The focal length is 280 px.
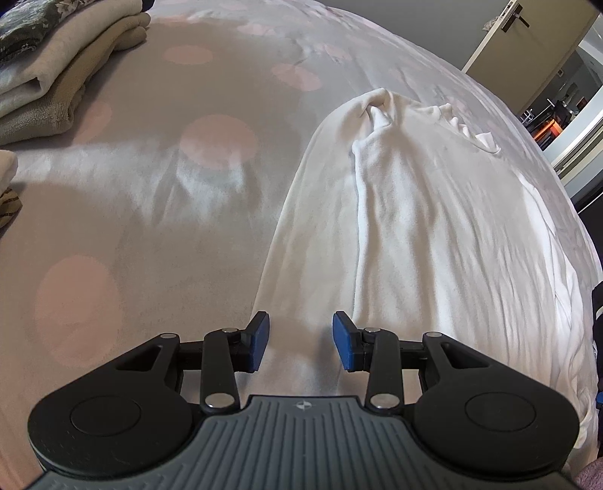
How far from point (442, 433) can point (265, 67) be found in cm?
40.1

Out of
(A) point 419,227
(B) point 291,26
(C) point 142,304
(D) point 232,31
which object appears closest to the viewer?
(C) point 142,304

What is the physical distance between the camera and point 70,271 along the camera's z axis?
14.0 centimetres

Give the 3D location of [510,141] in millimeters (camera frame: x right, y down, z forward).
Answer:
(555, -296, 553)

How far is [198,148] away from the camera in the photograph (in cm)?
21.8

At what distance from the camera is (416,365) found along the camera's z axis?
0.092m

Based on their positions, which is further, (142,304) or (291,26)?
(291,26)

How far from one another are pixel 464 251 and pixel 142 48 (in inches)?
19.47

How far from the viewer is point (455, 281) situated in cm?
23.9

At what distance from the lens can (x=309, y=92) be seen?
12.29 inches

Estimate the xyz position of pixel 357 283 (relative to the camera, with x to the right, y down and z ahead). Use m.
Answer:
(0.041, 0.023, 0.206)

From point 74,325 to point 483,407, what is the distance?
0.202m

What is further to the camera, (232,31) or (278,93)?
(232,31)

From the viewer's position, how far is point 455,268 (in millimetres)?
248

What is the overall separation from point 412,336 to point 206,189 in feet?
0.639

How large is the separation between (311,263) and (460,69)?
1.996 metres

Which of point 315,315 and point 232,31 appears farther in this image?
point 232,31

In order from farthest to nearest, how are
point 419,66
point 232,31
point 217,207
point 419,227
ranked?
point 419,66
point 232,31
point 419,227
point 217,207

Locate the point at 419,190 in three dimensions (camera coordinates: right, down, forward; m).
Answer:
(0.120, -0.064, 0.267)

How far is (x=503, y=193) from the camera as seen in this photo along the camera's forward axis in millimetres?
369

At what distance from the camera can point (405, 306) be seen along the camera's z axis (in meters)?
0.209

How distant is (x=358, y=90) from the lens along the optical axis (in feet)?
1.188

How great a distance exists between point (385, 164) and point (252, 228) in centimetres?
15.1
